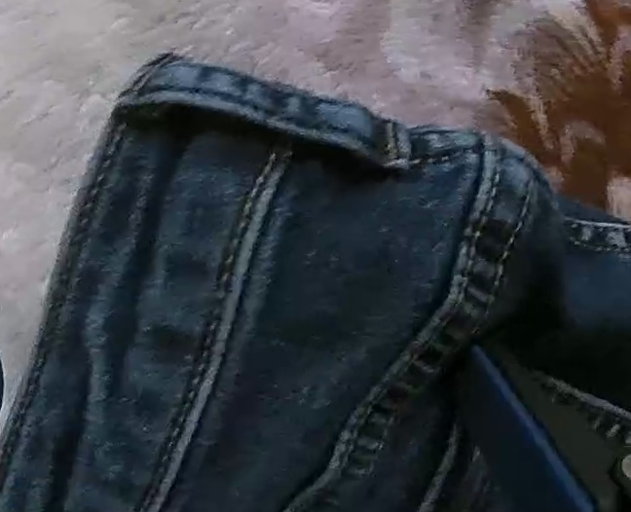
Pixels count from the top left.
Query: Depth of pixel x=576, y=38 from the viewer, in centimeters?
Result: ~15.2 cm
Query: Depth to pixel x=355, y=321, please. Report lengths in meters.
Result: ~0.108 m
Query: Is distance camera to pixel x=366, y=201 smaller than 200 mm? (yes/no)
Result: yes
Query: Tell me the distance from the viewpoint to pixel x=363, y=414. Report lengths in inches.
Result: ~4.3 in
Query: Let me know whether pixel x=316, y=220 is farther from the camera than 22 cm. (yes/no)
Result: no
